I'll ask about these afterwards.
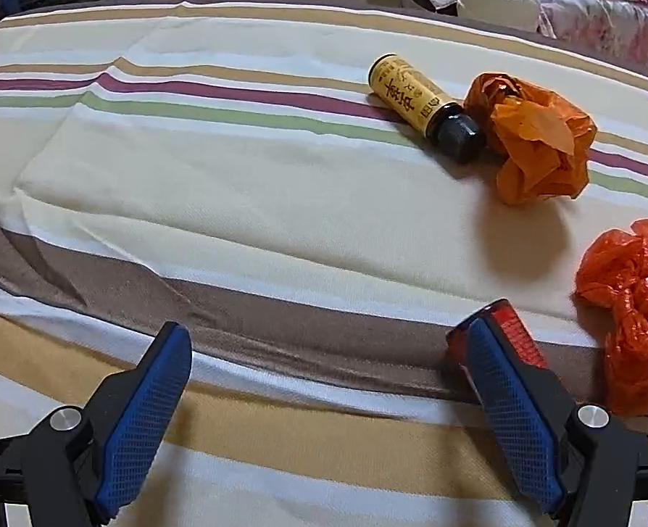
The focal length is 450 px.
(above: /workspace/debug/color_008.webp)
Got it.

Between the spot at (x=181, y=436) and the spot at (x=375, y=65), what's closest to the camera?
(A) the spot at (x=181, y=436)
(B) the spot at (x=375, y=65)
(A)
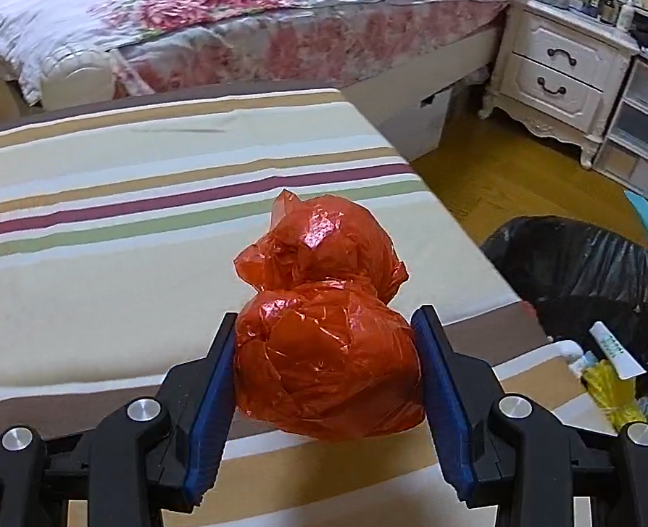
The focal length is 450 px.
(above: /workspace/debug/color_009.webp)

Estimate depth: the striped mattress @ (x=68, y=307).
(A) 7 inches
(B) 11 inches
(A)
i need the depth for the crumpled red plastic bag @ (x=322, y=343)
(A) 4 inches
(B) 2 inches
(A)
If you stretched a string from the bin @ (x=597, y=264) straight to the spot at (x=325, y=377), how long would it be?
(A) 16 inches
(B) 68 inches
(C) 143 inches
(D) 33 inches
(A)
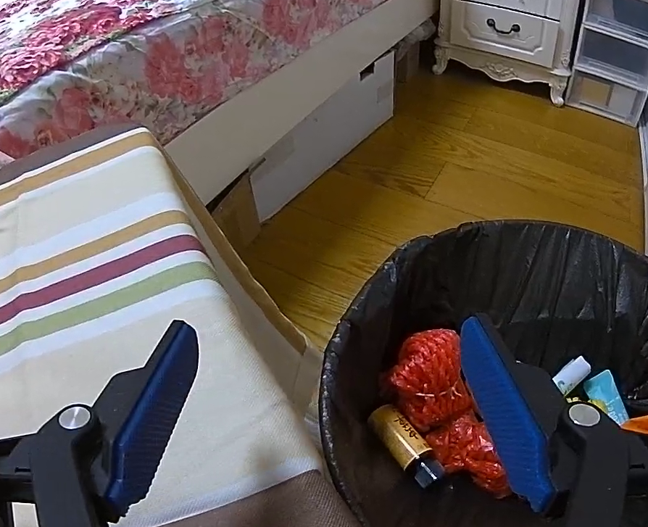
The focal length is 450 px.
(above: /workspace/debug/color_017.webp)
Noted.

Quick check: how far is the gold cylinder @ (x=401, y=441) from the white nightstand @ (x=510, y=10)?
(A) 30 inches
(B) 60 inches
(B)
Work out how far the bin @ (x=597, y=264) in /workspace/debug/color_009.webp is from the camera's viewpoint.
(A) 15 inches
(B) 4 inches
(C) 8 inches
(A)
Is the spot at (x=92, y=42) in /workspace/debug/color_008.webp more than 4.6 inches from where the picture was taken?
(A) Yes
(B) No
(A)
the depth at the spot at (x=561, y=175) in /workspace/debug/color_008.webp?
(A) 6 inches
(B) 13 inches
(A)
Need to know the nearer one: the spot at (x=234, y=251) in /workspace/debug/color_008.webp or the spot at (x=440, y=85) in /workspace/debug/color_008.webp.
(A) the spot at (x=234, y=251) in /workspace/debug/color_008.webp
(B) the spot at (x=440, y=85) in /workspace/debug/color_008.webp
(A)
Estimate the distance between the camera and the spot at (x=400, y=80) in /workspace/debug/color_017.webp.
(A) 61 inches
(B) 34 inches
(A)
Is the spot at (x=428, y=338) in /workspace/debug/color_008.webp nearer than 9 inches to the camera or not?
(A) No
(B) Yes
(B)
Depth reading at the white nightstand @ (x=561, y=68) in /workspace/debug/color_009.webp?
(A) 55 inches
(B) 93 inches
(A)
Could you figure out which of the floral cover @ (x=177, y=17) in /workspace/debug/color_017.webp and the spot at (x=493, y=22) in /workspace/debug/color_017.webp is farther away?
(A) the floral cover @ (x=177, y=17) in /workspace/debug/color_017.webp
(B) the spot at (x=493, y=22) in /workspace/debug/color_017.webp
(B)
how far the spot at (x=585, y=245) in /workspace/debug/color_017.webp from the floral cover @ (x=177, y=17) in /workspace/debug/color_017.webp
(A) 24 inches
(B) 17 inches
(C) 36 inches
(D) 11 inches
(A)
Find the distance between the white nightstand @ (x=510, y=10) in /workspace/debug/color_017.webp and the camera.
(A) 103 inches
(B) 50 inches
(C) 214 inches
(B)
